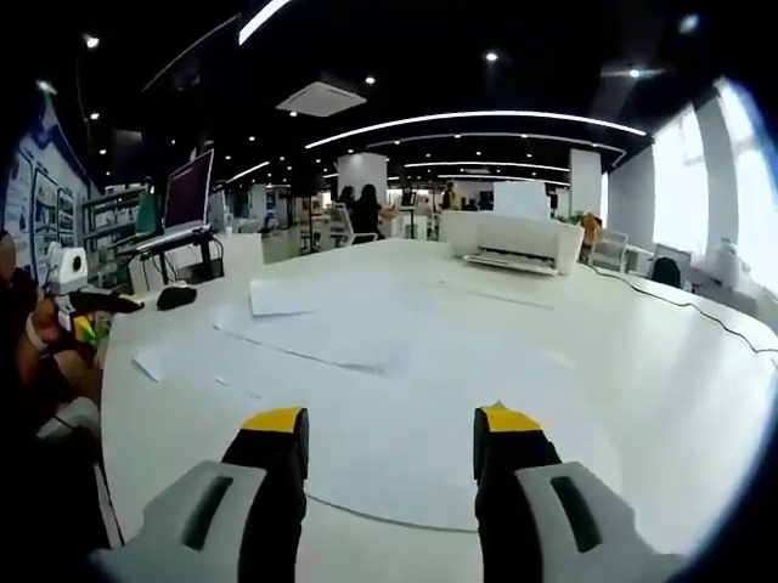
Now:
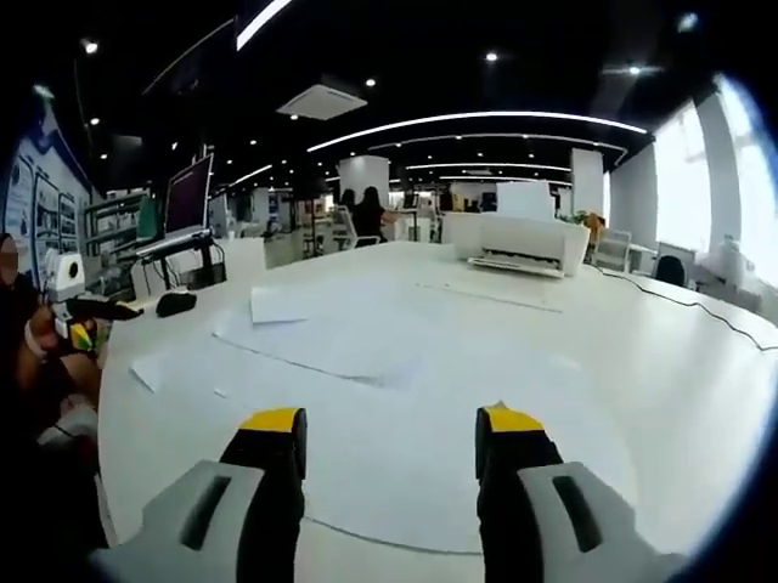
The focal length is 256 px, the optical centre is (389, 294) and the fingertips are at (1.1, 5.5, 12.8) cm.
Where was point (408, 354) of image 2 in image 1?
[404, 346]
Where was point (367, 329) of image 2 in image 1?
[365, 322]
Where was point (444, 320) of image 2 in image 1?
[439, 314]
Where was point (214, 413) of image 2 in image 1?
[216, 401]
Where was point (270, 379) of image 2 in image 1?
[270, 368]
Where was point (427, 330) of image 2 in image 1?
[422, 324]
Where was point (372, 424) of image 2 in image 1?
[369, 410]
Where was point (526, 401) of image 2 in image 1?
[521, 398]
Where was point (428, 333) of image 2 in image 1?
[423, 327]
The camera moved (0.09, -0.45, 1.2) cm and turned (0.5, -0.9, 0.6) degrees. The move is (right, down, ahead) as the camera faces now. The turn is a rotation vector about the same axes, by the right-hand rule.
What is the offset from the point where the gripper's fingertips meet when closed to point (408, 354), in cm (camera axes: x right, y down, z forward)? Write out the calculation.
Match in image 1: (404, 346)
Lens distortion: small
Corrected for the turn = (404, 346) rotated by (-0.5, 0.9, -0.6) degrees = (409, 348)
Shift in y = 348 - 354 = -6 px, too small to triangulate
Depth ≈ 27.5 cm
Right of the camera = (x - centre x) × depth / focal length = (408 - 389) × 27.5 / 256 = 2.0 cm
Down from the camera = (y - centre y) × depth / focal length = (354 - 294) × 27.5 / 256 = 6.4 cm
From the fingertips = (right, down, depth) - fingertips = (2.0, 6.4, 27.5) - (1.1, 5.5, 12.8) = (0.9, 0.9, 14.7) cm
Is that point where the fingertips would close? no
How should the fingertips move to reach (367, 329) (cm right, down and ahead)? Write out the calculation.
Match in image 1: (365, 322)
Lens distortion: small
Corrected for the turn = (365, 322) rotated by (-0.5, 0.9, -0.6) degrees = (369, 324)
Shift in y = 324 - 329 = -5 px, too small to triangulate
Depth ≈ 33.4 cm
Right of the camera = (x - centre x) × depth / focal length = (367 - 389) × 33.4 / 256 = -2.9 cm
Down from the camera = (y - centre y) × depth / focal length = (329 - 294) × 33.4 / 256 = 4.6 cm
From the fingertips = (right, down, depth) - fingertips = (-2.9, 4.6, 33.4) - (1.1, 5.5, 12.8) = (-4.0, -0.9, 20.6) cm
Is that point where the fingertips would close? no
